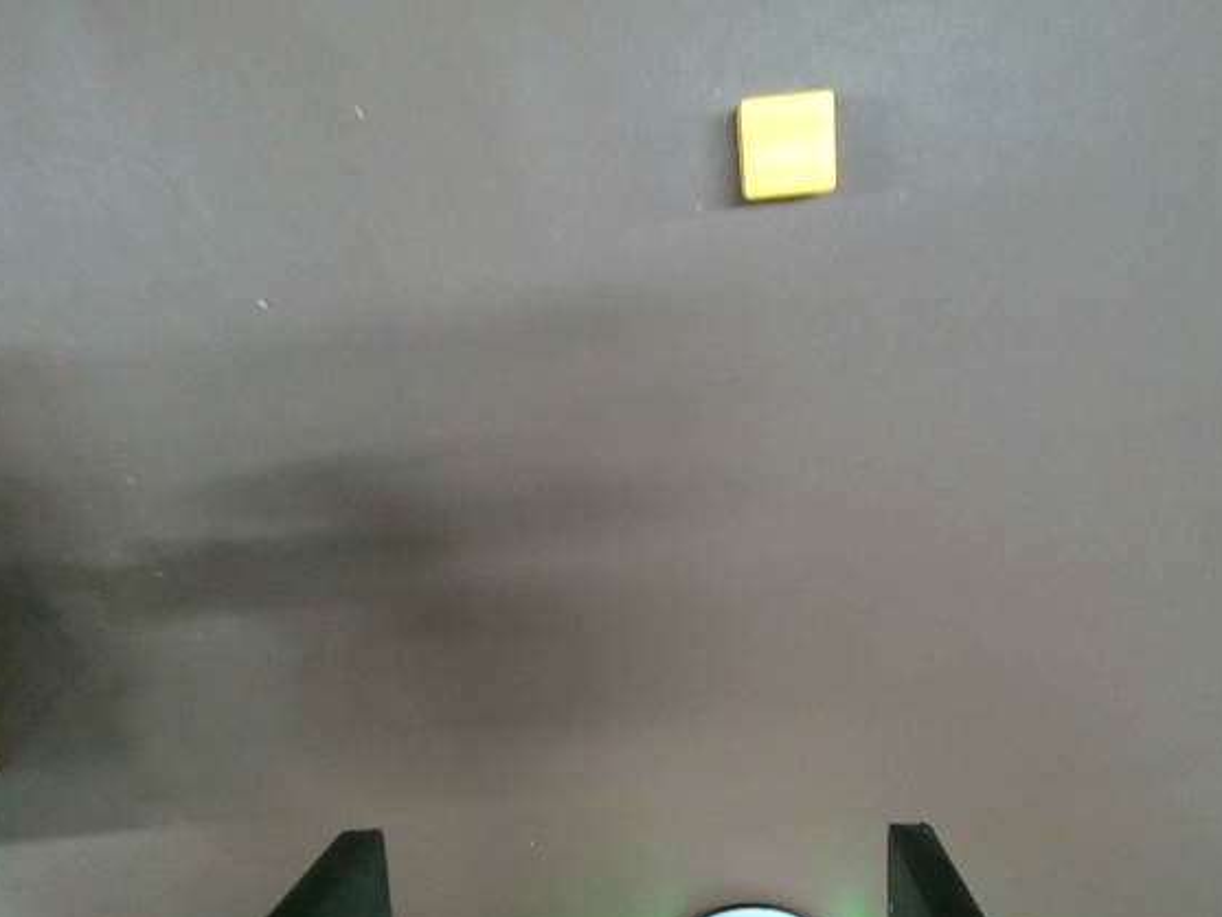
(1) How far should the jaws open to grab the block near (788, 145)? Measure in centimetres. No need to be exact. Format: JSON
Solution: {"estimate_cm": 5}
